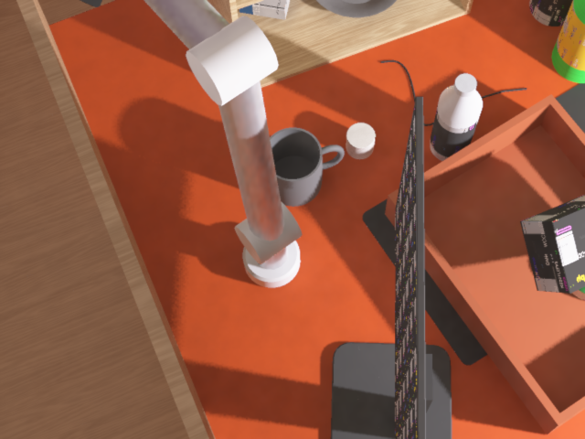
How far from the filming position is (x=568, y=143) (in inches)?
63.42

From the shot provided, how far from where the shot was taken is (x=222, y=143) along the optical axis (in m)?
1.666

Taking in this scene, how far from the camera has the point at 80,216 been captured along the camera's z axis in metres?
2.640

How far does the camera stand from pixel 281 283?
1565 millimetres

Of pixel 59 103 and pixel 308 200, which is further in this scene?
pixel 308 200

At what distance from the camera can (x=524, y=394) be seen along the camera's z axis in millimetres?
1481

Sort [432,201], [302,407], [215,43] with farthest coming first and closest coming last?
[432,201], [302,407], [215,43]

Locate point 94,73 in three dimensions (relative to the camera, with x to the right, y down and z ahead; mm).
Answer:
(-321, -236, 1716)

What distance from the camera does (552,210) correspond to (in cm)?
146.7

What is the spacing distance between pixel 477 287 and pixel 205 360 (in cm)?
41.5

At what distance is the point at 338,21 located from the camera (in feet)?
5.680

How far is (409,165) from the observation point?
1230mm

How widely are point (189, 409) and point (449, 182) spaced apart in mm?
627

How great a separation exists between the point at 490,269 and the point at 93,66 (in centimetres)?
71.2

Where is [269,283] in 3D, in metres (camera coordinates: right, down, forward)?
(-0.034, 0.093, 1.553)

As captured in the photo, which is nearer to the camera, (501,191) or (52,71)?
(52,71)

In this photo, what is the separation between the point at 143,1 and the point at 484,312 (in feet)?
2.490
